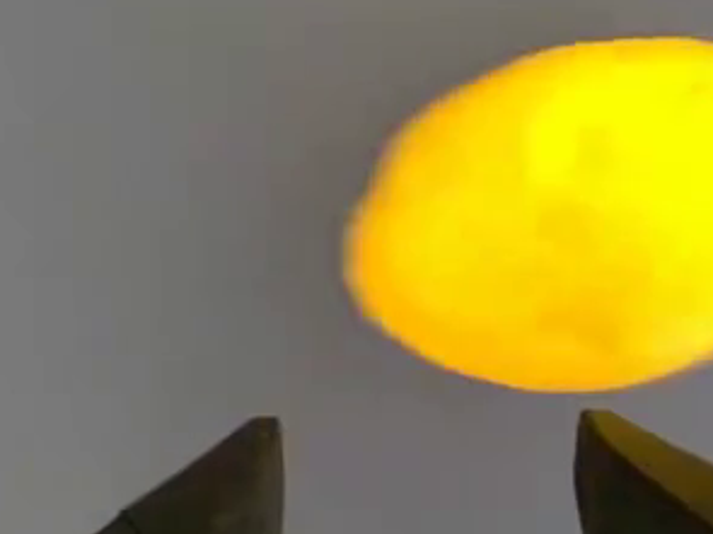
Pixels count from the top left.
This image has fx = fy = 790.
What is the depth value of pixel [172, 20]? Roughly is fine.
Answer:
I'd estimate 18 centimetres.
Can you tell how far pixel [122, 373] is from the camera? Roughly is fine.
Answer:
Looks like 20 centimetres.
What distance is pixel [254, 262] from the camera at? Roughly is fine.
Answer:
I'd say 19 centimetres.
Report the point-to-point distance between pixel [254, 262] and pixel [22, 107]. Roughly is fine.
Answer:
Roughly 6 centimetres in a straight line.
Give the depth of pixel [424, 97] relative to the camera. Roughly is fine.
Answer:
19 centimetres.
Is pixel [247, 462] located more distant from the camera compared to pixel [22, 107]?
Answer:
no
